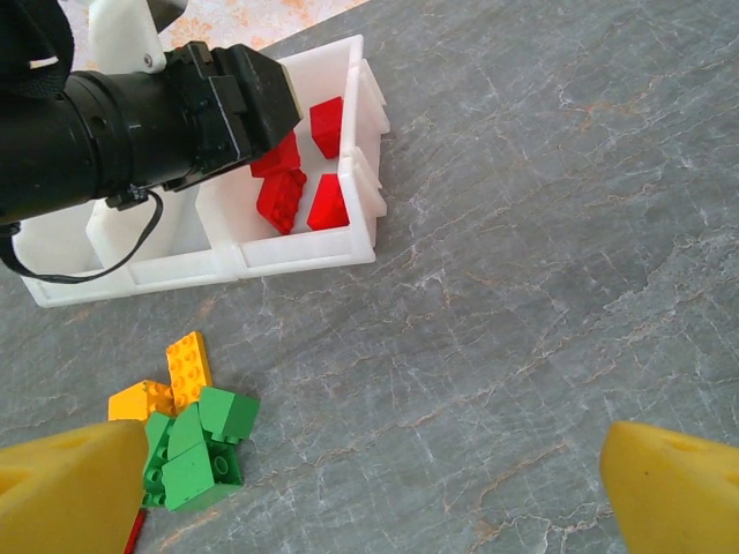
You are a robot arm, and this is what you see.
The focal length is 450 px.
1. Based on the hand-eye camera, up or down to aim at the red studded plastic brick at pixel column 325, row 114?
up
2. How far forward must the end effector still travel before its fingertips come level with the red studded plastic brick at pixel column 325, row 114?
351 mm
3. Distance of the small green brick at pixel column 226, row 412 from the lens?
313 mm
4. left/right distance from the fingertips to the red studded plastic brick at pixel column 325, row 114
left 44 mm
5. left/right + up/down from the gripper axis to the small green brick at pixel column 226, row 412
left 103 mm, down 152 mm
